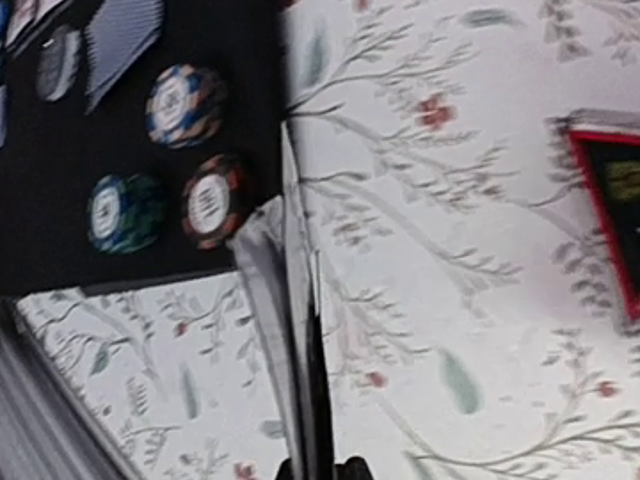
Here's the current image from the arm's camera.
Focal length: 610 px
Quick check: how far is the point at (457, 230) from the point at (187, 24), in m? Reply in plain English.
The real-world distance between the point at (457, 230) and the point at (187, 24) is approximately 0.203 m.

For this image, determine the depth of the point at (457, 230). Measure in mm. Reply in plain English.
From the viewpoint of this photo, the point at (457, 230) is 202 mm away.

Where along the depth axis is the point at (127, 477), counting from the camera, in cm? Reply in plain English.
The distance from the camera to the point at (127, 477) is 34.2 cm.

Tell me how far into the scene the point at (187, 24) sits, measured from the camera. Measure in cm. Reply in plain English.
The point at (187, 24) has a depth from the camera of 31.6 cm.

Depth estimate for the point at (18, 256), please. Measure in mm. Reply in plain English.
From the viewpoint of this photo, the point at (18, 256) is 465 mm away.

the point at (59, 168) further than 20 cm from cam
Yes

